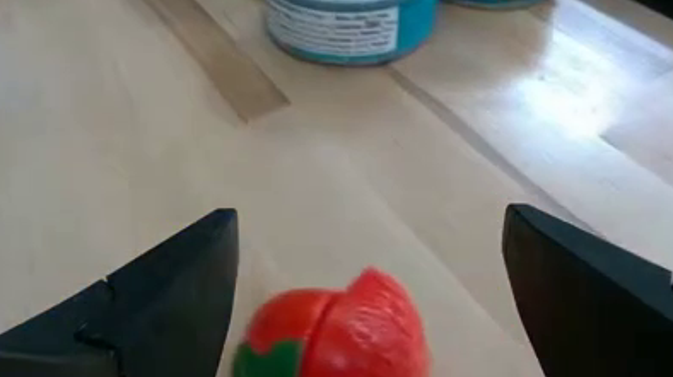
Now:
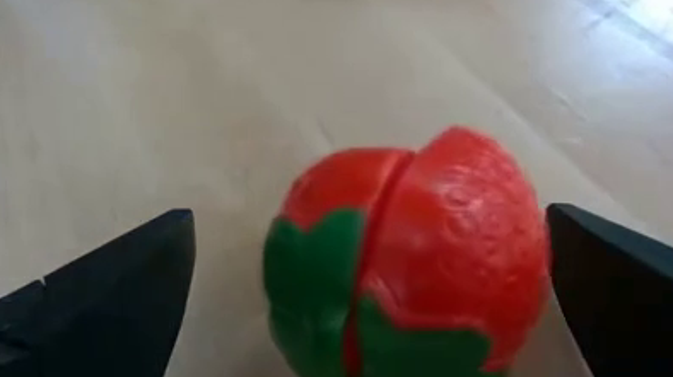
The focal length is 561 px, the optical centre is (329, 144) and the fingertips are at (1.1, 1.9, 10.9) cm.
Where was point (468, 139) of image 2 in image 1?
[376, 282]
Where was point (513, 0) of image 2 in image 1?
[421, 143]
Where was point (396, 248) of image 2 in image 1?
[323, 368]
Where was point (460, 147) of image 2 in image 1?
[369, 291]
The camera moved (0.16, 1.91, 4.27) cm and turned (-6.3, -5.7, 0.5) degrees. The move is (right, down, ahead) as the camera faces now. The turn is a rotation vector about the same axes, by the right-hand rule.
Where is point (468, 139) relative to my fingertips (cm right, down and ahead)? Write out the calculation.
Match in image 1: (376, 282)
Lens distortion: small
With the camera's turn undone = (376, 282) rotated by (6.3, 5.7, -0.5) degrees = (432, 219)
Shift in y = 219 - 139 = 80 px
Pixels from centre = 219 - 144 = 75 px
Depth = (focal length × move down - pixels from centre × move ahead) / shift = (561 × 1.91 - 75 × 4.27) / 80 = (1071.51 - 320.25) / 80 = 751.26 / 80 = 9.4 cm
Right of the camera = (x - centre x) × depth / focal length = (468 - 329) × 9.4 / 561 = 2.3 cm
Down from the camera = (y - centre y) × depth / focal length = (139 - 144) × 9.4 / 561 = -0.1 cm
From the fingertips = (right, down, depth) - fingertips = (2.3, -0.1, 9.4) - (1.1, 1.9, 10.9) = (1.2, -2.0, -1.5) cm
If I closed now, would that point be between the fingertips? no
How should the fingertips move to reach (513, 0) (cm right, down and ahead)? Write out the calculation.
Match in image 1: (421, 143)
Lens distortion: small
With the camera's turn undone = (421, 143) rotated by (6.3, 5.7, -0.5) degrees = (480, 79)
Shift in y = 79 - 0 = 79 px
Pixels from centre = 79 - 144 = -65 px
Depth = (focal length × move down - pixels from centre × move ahead) / shift = (561 × 1.91 - (-65) × 4.27) / 79 = (1071.51 - (-277.55)) / 79 = 1349.06 / 79 = 17.1 cm
Right of the camera = (x - centre x) × depth / focal length = (513 - 329) × 17.1 / 561 = 5.6 cm
Down from the camera = (y - centre y) × depth / focal length = (0 - 144) × 17.1 / 561 = -4.4 cm
From the fingertips = (right, down, depth) - fingertips = (5.6, -4.4, 17.1) - (1.1, 1.9, 10.9) = (4.5, -6.3, 6.2) cm
If I closed now, would that point be between the fingertips? no
